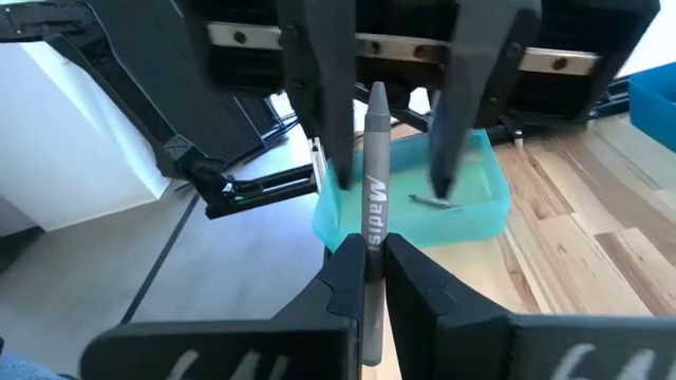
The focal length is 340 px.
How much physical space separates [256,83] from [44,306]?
279.0 cm

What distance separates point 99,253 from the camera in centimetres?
239.9

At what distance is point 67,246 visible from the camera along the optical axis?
2.66m

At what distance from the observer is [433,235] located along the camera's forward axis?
443 mm

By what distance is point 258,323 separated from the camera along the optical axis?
0.120 feet

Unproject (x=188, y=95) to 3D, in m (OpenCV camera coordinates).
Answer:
(-1.153, -0.707, 2.515)

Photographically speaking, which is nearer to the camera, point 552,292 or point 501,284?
point 552,292

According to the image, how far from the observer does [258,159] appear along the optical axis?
2.72 metres

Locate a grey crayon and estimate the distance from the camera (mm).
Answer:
(372, 181), 103 mm

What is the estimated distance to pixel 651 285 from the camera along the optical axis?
33.0 cm

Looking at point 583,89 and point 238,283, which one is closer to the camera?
point 583,89

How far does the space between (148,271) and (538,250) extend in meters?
2.19

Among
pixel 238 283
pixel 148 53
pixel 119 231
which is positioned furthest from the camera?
pixel 119 231

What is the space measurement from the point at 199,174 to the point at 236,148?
2.26 metres

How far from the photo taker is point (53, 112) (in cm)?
225.5

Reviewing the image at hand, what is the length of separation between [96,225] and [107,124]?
91.1cm

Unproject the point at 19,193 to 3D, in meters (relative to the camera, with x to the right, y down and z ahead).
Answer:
(-2.551, 0.018, 2.661)

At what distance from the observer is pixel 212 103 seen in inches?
102.45
